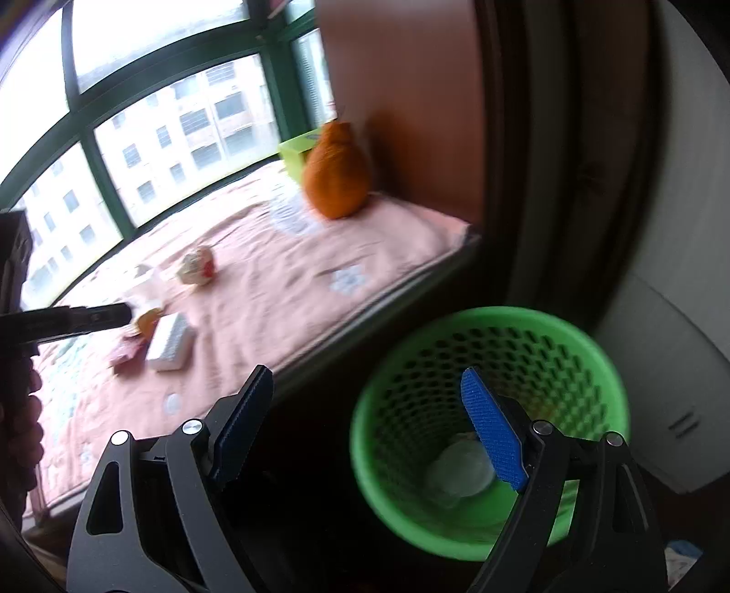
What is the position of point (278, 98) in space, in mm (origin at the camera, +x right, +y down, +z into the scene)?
(-278, -619, 697)

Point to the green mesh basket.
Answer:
[497, 329]

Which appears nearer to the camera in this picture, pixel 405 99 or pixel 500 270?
pixel 405 99

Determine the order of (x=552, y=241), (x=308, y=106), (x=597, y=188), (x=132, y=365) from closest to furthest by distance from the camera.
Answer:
(x=132, y=365)
(x=597, y=188)
(x=552, y=241)
(x=308, y=106)

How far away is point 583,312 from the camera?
22.17 inches

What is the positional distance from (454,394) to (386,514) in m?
0.244

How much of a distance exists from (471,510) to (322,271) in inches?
16.14

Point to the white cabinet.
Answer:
(675, 365)

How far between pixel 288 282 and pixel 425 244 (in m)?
0.168

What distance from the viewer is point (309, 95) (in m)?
0.732

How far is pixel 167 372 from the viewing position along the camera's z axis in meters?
0.252

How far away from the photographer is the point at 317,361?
0.838 feet

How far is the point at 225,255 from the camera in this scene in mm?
413

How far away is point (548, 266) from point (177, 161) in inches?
43.29

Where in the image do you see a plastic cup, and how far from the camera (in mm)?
(460,472), 344 mm

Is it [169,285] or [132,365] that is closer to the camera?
[132,365]

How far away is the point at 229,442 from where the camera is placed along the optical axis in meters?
0.071

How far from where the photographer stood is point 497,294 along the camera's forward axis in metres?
0.423

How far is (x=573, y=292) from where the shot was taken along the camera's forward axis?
0.567 meters

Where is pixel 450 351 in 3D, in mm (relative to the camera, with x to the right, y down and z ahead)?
(106, 72, 341)
